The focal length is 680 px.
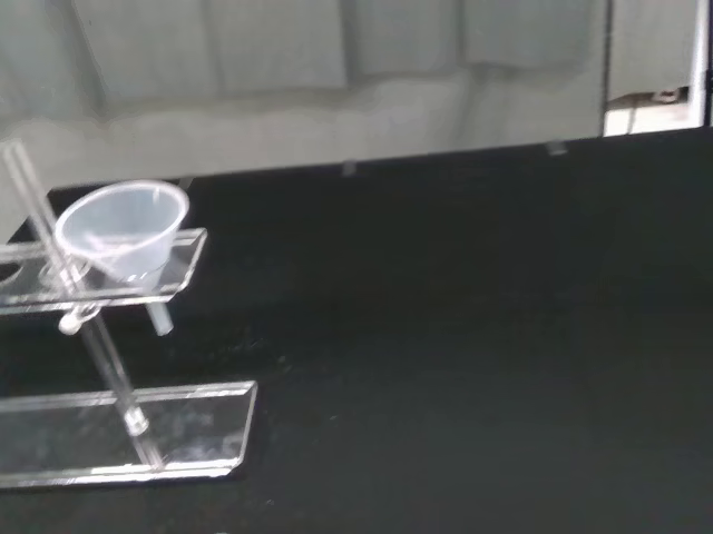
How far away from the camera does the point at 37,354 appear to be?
28.30 inches

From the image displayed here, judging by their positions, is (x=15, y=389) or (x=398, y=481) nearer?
(x=398, y=481)

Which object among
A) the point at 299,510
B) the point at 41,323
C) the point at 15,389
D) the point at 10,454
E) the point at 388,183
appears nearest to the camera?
the point at 299,510

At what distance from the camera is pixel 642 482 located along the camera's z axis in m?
0.514

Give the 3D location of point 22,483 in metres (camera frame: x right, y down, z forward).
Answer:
(-0.282, 0.181, 0.576)

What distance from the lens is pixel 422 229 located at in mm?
832

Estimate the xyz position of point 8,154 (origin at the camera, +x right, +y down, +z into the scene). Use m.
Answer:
(-0.230, -0.075, 0.449)

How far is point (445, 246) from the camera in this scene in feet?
2.616

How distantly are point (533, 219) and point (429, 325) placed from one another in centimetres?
22.8

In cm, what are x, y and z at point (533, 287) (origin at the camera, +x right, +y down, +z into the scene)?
(18.2, 2.1, 71.6)

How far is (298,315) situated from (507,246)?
25.5cm

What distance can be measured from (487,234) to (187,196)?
0.435 meters

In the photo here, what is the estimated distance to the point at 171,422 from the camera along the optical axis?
0.613 meters

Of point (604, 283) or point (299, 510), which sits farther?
point (604, 283)

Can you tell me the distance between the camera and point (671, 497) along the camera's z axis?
0.501 meters

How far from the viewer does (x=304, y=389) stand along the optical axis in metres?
0.630

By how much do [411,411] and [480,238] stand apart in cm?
27.9

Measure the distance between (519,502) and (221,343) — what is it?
1.102 ft

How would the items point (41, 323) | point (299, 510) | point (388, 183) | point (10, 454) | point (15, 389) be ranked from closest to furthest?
1. point (299, 510)
2. point (10, 454)
3. point (15, 389)
4. point (41, 323)
5. point (388, 183)

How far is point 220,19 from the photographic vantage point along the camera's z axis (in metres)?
1.071

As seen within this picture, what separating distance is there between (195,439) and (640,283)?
1.520ft

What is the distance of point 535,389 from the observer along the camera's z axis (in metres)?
0.600

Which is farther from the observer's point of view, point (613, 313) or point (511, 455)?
point (613, 313)
